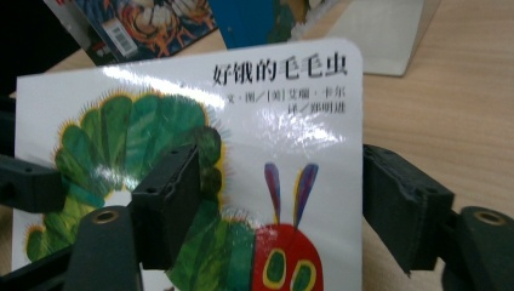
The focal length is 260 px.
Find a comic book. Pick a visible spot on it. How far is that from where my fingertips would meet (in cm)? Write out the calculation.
Where the fingertips would meet: at (277, 160), depth ≈ 11.2 cm
Comic book: at (147, 28), depth ≈ 32.3 cm
Ahead = object depth - fingertip depth = 32.3 - 11.2 = 21.1 cm
Right of the fingertips ≈ -14.3 cm
Down from the fingertips ≈ -15.1 cm
Straight-line distance = √(ahead² + right² + down²) = √(21.1² + (-14.3)² + (-15.1)²) = 29.6 cm
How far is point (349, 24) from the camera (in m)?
0.262
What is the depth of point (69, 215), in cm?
13.2
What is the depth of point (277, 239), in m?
0.094
